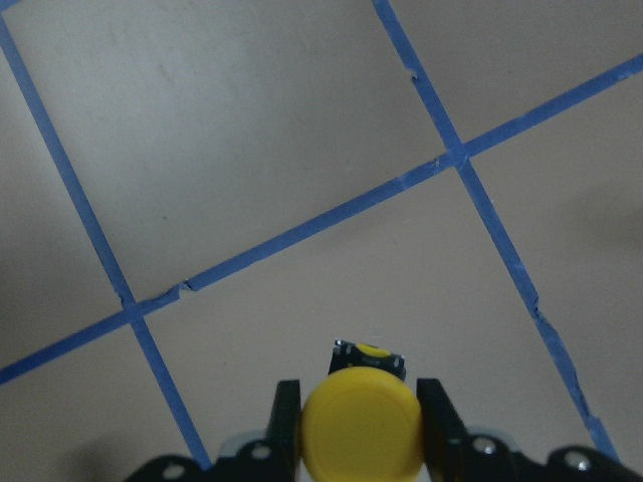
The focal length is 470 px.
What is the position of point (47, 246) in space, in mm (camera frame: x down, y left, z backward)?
(4, 192, -324)

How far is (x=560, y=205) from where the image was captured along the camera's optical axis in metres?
0.29

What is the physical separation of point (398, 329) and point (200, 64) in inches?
8.70

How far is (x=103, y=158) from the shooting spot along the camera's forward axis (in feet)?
1.05

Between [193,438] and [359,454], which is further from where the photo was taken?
[193,438]

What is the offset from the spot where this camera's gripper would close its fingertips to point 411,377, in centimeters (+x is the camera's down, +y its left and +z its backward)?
(3.1, -4.5, -14.3)

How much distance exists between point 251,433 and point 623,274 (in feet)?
0.85

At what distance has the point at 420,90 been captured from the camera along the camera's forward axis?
0.994ft

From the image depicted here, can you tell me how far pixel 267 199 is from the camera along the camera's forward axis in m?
0.31

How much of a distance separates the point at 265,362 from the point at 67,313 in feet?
0.47

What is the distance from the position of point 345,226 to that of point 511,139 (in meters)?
0.12

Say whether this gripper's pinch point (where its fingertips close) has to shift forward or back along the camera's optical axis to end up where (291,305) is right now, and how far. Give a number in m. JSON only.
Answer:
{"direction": "forward", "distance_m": 0.150}

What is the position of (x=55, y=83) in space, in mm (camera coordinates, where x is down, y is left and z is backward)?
(-110, 186, -324)

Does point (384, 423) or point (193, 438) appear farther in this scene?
point (193, 438)

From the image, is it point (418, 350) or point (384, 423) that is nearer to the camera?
point (384, 423)

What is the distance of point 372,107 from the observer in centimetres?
30.6

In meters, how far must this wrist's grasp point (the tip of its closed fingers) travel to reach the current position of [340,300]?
0.15

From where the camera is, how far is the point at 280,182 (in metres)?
0.31

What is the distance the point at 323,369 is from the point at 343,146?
0.15 meters

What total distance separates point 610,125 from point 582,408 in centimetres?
17.9

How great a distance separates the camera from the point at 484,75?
300 mm

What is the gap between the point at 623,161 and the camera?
29.2 centimetres

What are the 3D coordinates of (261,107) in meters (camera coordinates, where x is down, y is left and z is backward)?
(-0.089, 0.041, -0.312)

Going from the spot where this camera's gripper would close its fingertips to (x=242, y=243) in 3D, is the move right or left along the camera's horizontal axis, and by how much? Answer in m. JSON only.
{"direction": "left", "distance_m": 0.066}

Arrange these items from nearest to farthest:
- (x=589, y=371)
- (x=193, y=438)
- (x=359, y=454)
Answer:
(x=359, y=454) → (x=589, y=371) → (x=193, y=438)

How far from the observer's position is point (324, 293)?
308 mm

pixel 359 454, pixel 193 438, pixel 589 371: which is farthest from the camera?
pixel 193 438
